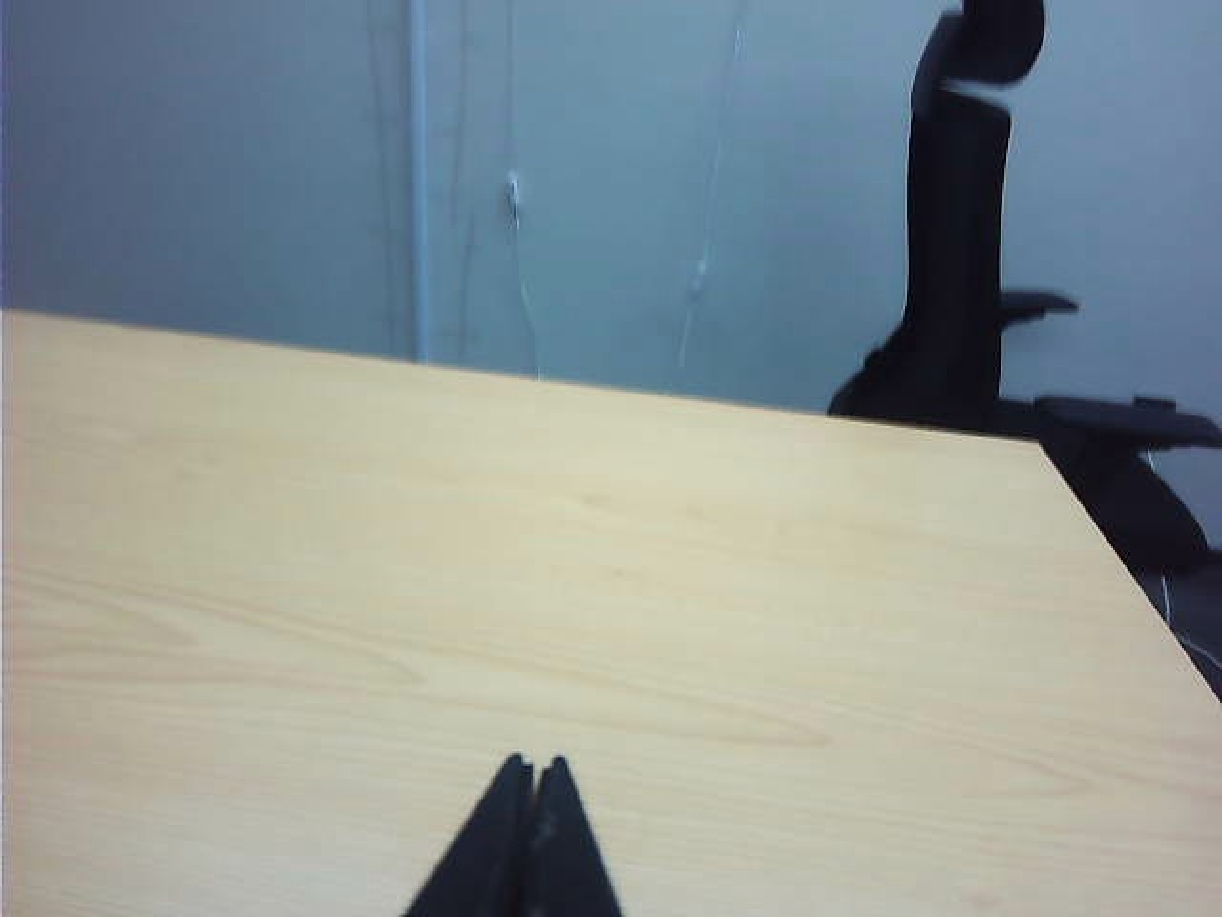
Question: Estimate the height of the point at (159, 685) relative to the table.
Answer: It's 0.0 centimeters up.

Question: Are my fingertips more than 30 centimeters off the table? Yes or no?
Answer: no

